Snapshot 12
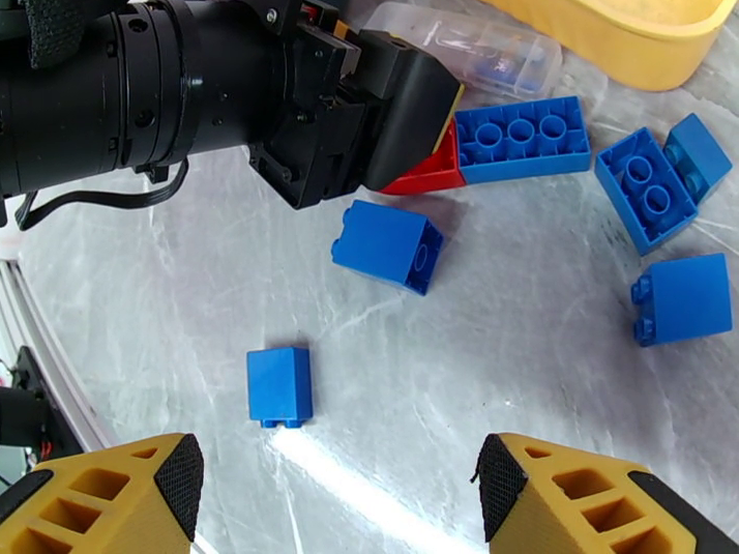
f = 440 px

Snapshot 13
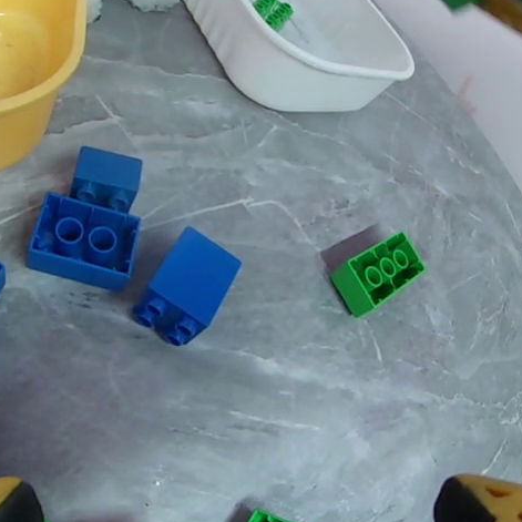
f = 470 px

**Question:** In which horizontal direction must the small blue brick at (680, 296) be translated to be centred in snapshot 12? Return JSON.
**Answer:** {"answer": "left"}

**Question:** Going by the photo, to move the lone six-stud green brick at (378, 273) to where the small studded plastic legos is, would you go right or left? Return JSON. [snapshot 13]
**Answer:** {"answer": "left"}

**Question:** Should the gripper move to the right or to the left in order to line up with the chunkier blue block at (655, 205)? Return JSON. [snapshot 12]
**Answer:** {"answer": "right"}

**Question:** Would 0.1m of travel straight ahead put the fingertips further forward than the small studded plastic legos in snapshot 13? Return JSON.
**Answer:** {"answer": false}

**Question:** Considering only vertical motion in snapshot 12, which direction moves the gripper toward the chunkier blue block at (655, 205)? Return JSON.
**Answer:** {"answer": "up"}

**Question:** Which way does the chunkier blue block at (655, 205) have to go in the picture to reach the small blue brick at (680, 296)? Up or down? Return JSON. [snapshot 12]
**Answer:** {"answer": "down"}

